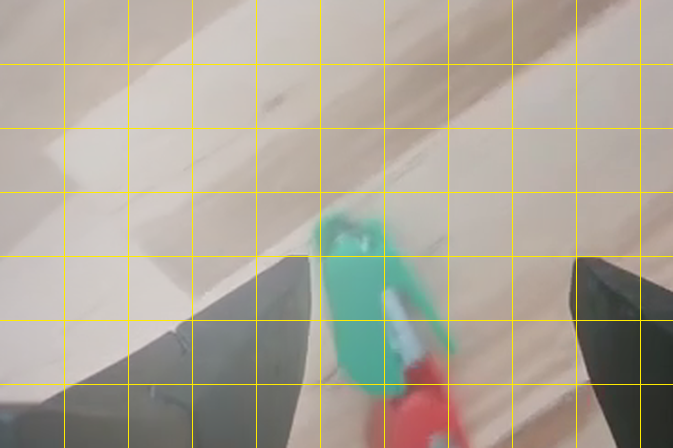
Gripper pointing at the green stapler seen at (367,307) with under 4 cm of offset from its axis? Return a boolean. True
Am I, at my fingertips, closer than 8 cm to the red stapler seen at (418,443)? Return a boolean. True
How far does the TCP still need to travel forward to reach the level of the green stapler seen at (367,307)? 1.0 cm
